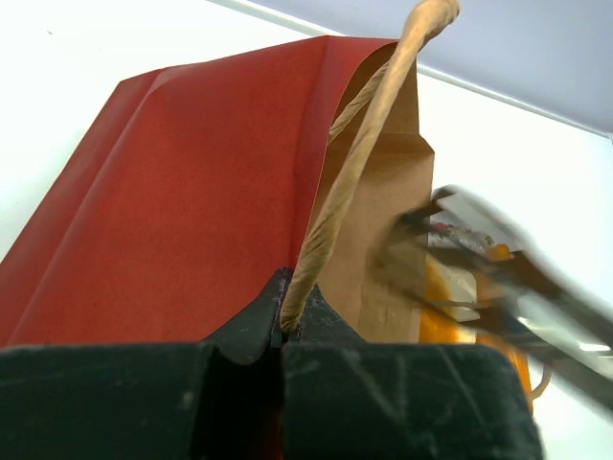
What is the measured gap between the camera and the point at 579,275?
0.568 metres

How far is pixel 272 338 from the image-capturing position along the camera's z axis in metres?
0.080

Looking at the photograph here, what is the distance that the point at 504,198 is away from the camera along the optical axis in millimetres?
573

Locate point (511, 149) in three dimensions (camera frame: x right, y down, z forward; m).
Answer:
(0.343, -0.146, 0.629)

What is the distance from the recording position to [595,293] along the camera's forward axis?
0.566 metres

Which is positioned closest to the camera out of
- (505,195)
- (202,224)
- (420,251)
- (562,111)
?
(202,224)

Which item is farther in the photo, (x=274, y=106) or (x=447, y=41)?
(x=447, y=41)

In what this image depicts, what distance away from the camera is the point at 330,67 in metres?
0.168

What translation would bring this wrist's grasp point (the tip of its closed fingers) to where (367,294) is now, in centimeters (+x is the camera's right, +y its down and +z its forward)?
(4.9, 2.7, 12.7)

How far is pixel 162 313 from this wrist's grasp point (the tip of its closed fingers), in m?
0.063

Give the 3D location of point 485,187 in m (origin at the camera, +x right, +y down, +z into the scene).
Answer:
(0.268, -0.073, 0.568)

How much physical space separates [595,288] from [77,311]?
678 mm

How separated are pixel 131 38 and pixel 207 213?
396mm

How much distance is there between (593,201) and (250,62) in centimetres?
69.9

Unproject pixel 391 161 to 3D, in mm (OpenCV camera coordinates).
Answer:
(61, -55, 279)

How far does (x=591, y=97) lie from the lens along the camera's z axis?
68.2cm

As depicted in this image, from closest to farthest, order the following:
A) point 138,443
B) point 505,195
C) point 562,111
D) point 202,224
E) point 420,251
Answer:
point 138,443 → point 202,224 → point 420,251 → point 505,195 → point 562,111

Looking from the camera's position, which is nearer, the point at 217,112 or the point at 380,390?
the point at 380,390

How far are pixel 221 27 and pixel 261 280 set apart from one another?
18.74 inches

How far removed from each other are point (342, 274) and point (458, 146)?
1.331ft

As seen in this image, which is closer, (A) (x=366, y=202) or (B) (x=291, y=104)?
(B) (x=291, y=104)

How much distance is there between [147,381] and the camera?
0.031 metres

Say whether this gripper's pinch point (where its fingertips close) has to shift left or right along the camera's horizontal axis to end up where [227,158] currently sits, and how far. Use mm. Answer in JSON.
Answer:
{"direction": "left", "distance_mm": 34}

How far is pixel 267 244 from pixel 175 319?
0.169ft

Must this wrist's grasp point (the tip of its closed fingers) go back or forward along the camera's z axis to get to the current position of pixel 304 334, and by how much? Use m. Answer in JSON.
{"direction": "back", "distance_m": 0.069}

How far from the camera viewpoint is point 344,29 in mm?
584

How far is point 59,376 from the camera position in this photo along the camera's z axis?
3.2cm
